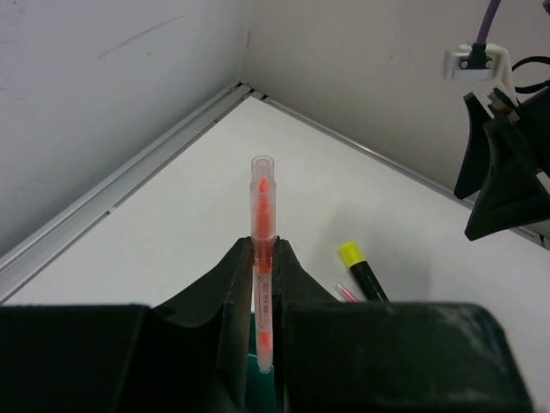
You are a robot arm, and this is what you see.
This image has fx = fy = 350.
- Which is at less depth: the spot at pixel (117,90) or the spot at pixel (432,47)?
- the spot at pixel (117,90)
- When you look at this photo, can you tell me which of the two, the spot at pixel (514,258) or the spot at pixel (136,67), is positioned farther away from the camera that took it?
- the spot at pixel (514,258)
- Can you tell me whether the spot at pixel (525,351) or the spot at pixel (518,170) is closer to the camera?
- the spot at pixel (518,170)
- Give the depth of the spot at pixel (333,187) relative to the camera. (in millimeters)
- 567 millimeters
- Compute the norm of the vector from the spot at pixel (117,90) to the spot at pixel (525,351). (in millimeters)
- 634 millimeters
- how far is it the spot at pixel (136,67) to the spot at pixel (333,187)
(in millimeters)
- 337 millimeters
